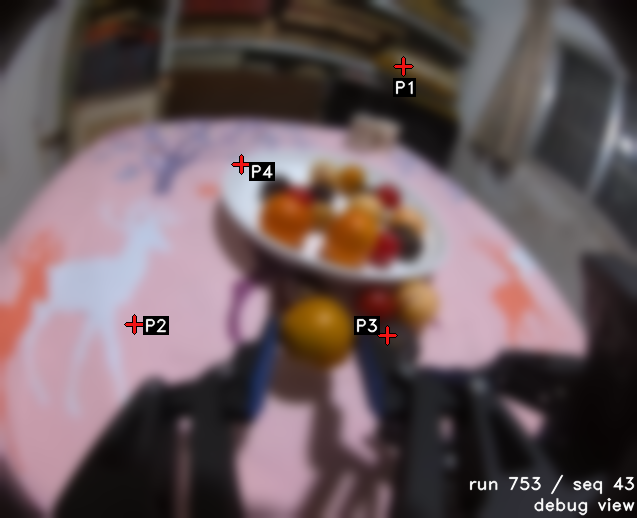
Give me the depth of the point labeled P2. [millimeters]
~131 mm
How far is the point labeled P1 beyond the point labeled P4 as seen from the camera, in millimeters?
~769 mm
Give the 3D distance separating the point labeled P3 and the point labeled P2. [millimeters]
~174 mm
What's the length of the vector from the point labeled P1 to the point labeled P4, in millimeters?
~1431 mm
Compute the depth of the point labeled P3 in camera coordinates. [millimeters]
~155 mm
